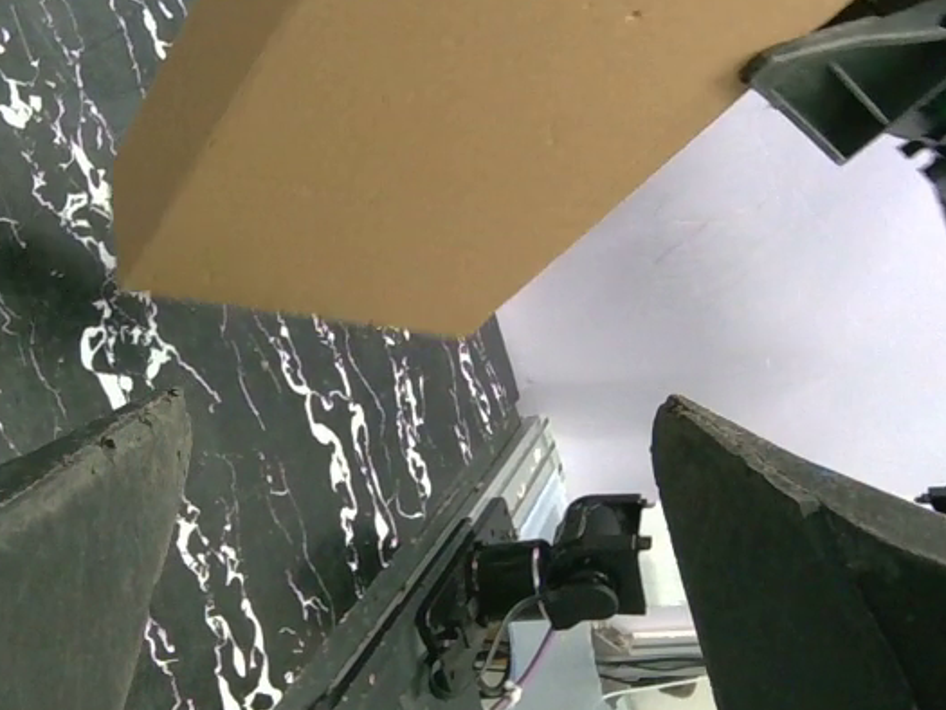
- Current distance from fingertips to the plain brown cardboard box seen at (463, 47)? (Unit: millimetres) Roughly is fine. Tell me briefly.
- Roughly 134 millimeters.
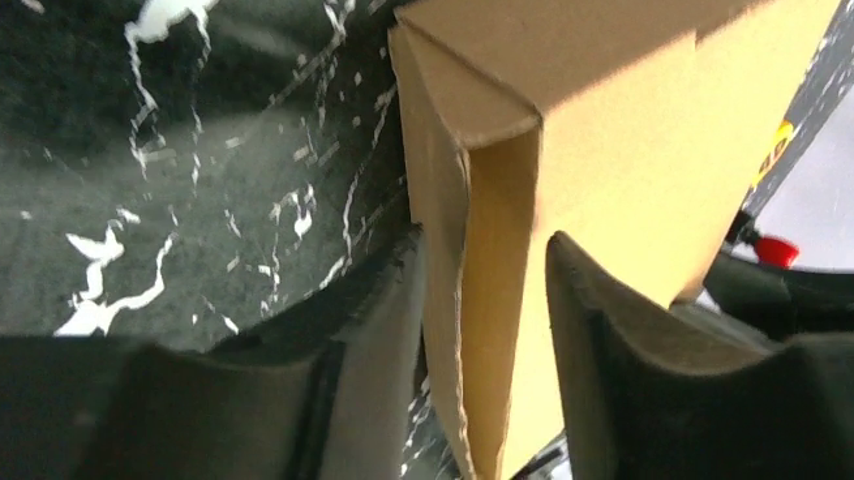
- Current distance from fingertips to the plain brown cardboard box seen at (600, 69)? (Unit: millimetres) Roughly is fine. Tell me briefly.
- Roughly 53 millimeters.
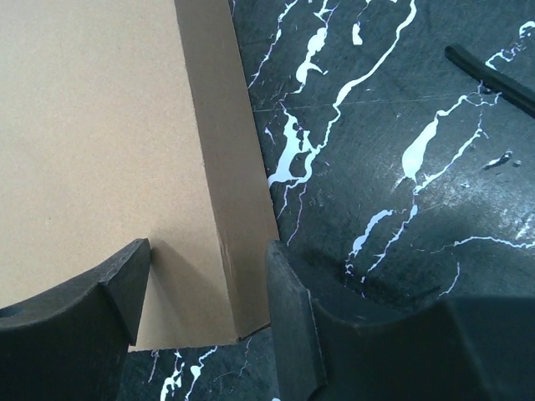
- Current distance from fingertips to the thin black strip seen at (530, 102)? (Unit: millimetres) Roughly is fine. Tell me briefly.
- Roughly 136 millimeters.
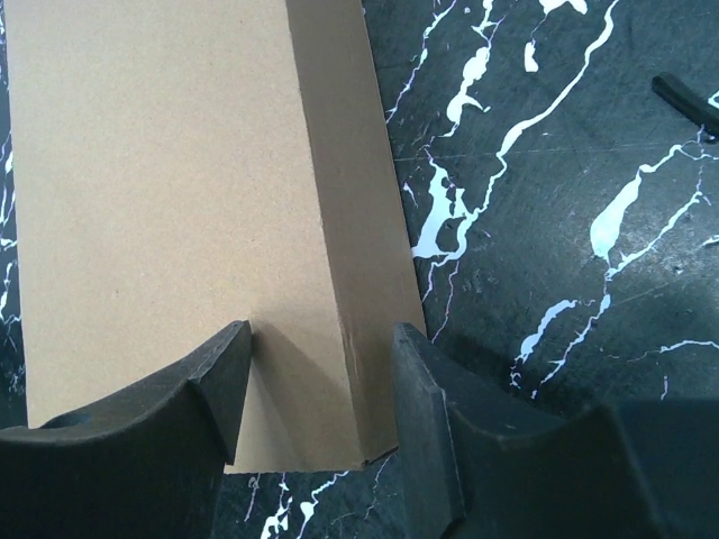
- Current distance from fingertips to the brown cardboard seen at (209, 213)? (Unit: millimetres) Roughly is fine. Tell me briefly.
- Roughly 55 millimeters.
